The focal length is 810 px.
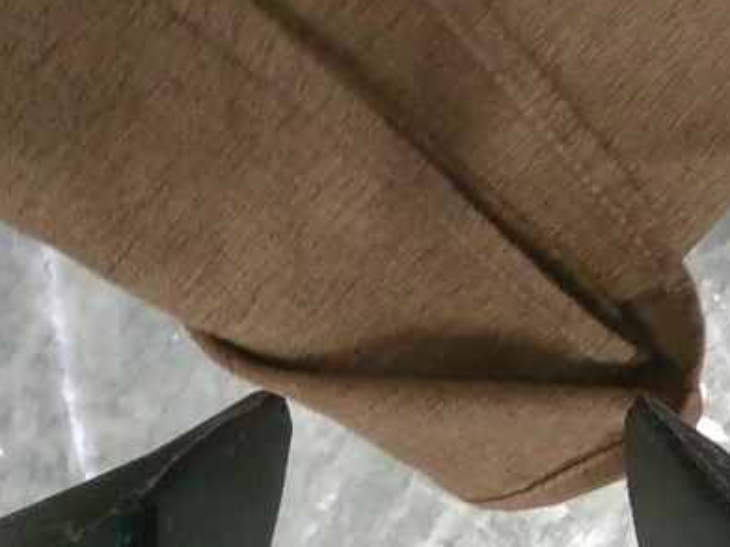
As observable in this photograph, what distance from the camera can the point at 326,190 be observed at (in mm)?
185

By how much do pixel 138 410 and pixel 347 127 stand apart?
0.098 meters

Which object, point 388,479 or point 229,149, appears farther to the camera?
point 388,479

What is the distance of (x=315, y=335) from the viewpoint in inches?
7.68

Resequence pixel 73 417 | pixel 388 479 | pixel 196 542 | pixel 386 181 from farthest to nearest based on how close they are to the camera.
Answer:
pixel 388 479
pixel 73 417
pixel 386 181
pixel 196 542

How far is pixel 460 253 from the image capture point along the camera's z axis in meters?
0.193

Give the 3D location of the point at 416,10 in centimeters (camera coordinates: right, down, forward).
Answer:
(1.1, -5.6, 17.4)

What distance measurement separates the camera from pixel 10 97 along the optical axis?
6.50 inches

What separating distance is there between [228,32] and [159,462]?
0.307 feet

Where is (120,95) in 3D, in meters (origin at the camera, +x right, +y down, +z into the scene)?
(-0.048, -0.035, 0.171)

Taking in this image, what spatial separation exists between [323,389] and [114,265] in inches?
2.15

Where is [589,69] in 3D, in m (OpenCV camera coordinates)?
(0.052, -0.047, 0.183)

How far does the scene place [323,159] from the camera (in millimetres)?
182

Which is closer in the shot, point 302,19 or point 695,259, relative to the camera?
point 302,19

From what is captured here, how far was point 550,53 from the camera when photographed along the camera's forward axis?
0.596 ft

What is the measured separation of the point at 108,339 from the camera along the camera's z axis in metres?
0.211

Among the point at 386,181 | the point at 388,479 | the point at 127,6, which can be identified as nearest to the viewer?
the point at 127,6

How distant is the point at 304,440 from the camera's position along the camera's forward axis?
234mm

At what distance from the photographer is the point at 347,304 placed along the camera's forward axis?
0.194 metres

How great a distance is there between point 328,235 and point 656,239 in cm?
8.1

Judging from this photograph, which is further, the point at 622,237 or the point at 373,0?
the point at 622,237

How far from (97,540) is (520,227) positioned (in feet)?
0.444

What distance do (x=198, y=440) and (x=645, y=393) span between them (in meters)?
0.126
